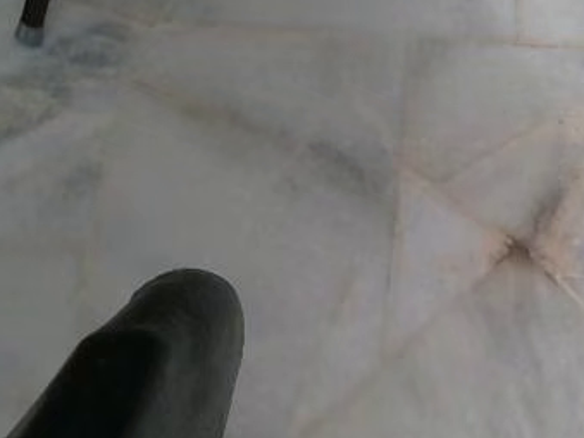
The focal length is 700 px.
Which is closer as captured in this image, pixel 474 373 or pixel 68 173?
pixel 474 373

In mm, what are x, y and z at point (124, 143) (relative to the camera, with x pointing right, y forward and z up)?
(-171, 765, 76)

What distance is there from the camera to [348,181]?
2.308ft

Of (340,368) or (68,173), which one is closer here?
(340,368)

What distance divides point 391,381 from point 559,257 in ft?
0.66

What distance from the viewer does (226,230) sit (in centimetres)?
71.7

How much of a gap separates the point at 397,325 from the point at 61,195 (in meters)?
0.38

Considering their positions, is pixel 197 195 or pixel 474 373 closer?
pixel 474 373

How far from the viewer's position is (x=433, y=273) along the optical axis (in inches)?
26.15

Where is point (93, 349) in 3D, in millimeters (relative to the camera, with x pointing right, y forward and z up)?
(-21, 76, -14)

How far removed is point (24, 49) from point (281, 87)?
0.30m

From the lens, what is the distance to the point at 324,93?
733 mm

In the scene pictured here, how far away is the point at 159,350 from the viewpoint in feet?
0.24

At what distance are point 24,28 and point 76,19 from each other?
54mm

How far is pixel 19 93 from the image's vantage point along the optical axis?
2.669ft

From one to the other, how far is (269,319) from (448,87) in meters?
0.30

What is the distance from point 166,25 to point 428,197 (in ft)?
1.13

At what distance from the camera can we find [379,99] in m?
0.72

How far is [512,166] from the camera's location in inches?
26.59

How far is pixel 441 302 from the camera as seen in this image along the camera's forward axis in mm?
656

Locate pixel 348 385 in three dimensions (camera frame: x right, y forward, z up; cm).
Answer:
(5.5, 65.5, -16.0)
